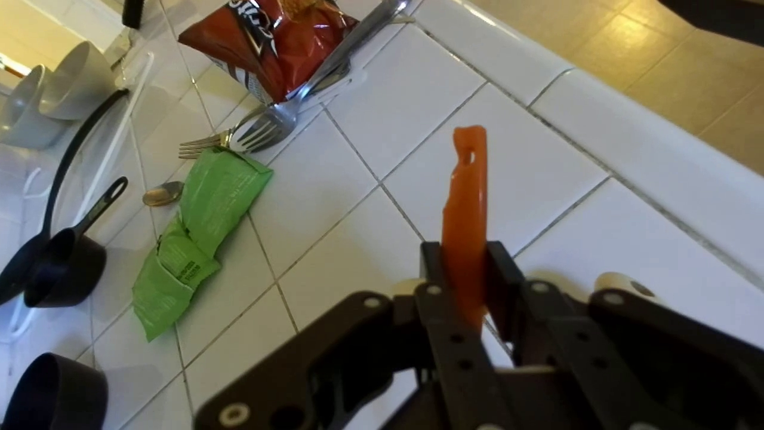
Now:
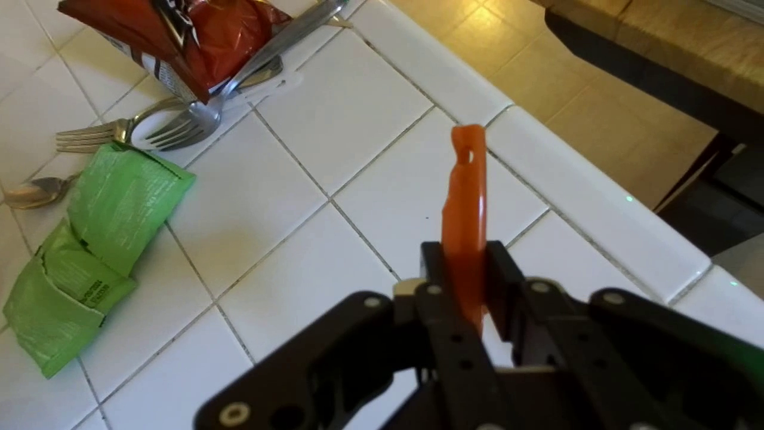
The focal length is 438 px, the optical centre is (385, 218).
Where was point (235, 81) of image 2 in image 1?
[309, 85]
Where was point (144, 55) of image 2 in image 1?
[237, 69]
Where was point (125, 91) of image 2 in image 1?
[232, 108]
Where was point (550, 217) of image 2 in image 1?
[609, 185]
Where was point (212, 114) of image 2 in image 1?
[289, 116]
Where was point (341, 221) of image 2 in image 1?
[387, 203]
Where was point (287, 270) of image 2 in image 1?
[337, 251]
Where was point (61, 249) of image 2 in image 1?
[169, 235]
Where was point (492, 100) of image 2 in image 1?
[549, 67]
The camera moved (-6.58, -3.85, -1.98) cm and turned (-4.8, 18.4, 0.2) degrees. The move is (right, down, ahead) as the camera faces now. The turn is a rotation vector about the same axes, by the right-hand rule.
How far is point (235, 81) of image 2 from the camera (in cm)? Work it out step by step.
Match in image 1: (309, 85)
Lens distortion: small
Without the rotation = (309, 85) rotated by (4.8, -18.4, -0.2) degrees = (144, 25)
Disparity in x = 144 - 235 = -91 px
Pixels from centre = 144 - 385 = -241 px
Depth = (focal length * move right - pixels from centre * move ahead) / disparity = (438 * (-6.58) - (-241) * (-1.98)) / (-91) = (-2882.04 - 477.18) / (-91) = -3359.22 / (-91) = 36.9 cm
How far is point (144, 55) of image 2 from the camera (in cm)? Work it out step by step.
Match in image 1: (237, 69)
Lens distortion: small
Without the rotation = (237, 69) rotated by (4.8, -18.4, -0.2) degrees = (43, -6)
Disparity in x = 43 - 144 = -101 px
Pixels from centre = 43 - 385 = -342 px
Depth = (focal length * move right - pixels from centre * move ahead) / disparity = (438 * (-6.58) - (-342) * (-1.98)) / (-101) = (-2882.04 - 677.16) / (-101) = -3559.2 / (-101) = 35.2 cm
